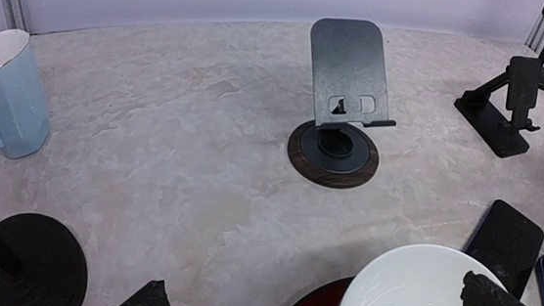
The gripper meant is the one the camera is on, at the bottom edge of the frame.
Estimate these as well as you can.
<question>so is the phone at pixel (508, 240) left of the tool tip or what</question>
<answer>No</answer>
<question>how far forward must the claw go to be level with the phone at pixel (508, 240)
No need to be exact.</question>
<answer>6 inches forward.</answer>
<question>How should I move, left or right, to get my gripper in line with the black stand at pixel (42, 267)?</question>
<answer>Left, I think.</answer>
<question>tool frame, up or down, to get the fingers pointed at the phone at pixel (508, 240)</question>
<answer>For pointing at the phone at pixel (508, 240), the required vertical shift in the gripper's frame is down.</answer>
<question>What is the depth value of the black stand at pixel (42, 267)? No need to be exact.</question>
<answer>Estimated at 7 inches.</answer>
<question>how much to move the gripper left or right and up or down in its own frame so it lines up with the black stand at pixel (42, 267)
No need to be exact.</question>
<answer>Move the gripper 8 inches left and 3 inches down.</answer>
